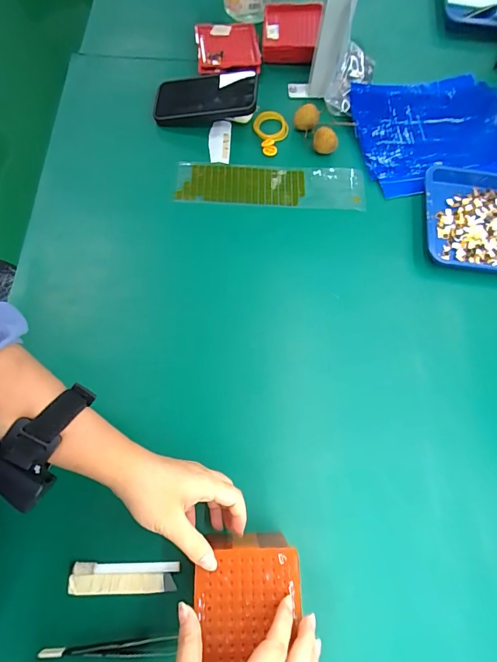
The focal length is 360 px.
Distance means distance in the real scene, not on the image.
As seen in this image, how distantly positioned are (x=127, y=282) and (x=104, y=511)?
0.954 feet

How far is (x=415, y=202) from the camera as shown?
0.530 metres

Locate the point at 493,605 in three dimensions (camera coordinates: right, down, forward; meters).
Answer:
(0.262, 0.294, 0.387)

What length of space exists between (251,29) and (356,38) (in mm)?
183

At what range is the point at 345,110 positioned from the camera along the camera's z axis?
22.17 inches

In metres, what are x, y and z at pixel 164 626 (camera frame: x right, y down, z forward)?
(-0.080, 0.282, 0.345)

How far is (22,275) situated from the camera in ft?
1.542

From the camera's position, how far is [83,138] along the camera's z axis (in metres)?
0.613

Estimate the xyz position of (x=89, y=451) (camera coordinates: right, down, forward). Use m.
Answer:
(-0.127, 0.096, 0.289)

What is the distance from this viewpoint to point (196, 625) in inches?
11.21

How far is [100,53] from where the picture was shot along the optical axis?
59.8 cm

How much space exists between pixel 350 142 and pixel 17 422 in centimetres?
57.2

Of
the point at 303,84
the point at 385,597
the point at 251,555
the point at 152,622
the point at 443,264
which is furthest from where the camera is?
the point at 303,84

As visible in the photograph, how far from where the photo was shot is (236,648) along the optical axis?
0.289 metres

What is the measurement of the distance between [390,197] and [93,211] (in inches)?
17.65

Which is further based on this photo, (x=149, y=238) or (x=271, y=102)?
(x=271, y=102)

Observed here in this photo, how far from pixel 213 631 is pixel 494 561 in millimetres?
327

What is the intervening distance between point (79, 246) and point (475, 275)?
551 mm

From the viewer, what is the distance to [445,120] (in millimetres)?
582

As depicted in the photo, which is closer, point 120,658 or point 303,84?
point 120,658

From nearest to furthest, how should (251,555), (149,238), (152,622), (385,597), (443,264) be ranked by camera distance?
(251,555) < (152,622) < (385,597) < (443,264) < (149,238)

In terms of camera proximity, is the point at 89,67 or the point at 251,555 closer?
the point at 251,555

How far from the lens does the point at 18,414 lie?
0.890 feet
